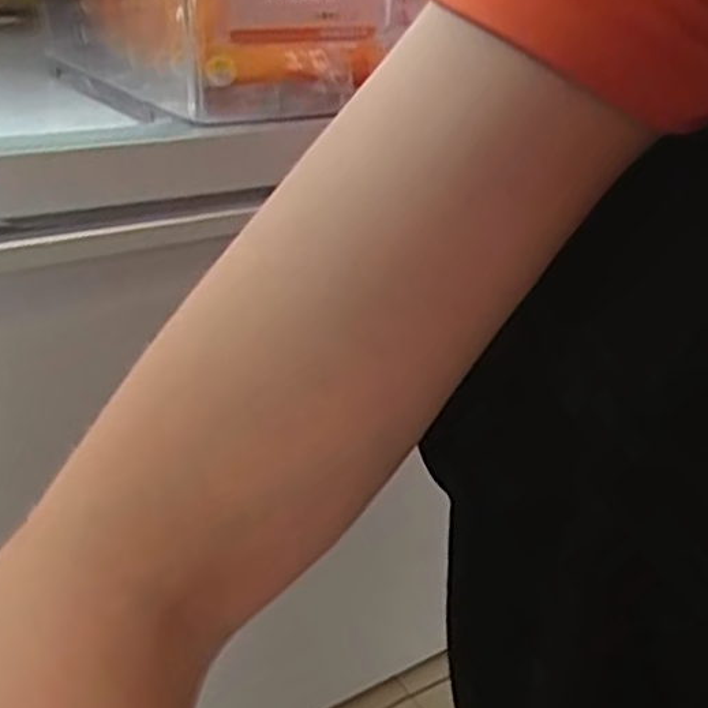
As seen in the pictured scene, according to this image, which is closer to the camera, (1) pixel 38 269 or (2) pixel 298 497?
(2) pixel 298 497

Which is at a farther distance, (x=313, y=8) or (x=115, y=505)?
(x=313, y=8)

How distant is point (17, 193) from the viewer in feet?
1.241

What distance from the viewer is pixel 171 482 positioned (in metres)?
0.204

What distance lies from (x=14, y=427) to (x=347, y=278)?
0.961 ft

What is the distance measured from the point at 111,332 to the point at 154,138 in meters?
0.094

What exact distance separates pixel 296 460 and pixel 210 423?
2.2 cm

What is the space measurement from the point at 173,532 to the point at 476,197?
0.328 feet

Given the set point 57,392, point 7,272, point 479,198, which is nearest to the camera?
point 479,198

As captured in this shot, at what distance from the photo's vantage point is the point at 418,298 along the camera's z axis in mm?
193

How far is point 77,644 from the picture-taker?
0.199 meters

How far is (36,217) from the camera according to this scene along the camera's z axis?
39.0 cm

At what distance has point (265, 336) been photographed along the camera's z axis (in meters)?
0.201

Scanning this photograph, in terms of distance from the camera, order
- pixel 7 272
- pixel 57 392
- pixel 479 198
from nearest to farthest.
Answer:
pixel 479 198 < pixel 7 272 < pixel 57 392

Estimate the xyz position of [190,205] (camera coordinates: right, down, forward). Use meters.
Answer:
(-0.077, -0.070, 0.421)

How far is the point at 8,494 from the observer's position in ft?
1.470

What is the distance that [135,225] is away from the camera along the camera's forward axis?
40.4cm

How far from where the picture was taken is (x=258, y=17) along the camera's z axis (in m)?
0.405

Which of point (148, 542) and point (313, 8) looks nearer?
point (148, 542)

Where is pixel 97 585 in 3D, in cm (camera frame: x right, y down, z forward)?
(-5.7, 5.1, 20.1)

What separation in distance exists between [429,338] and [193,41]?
0.909 feet

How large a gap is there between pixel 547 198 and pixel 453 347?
0.038 meters

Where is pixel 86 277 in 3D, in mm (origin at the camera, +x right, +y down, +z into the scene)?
(-121, -35, 405)
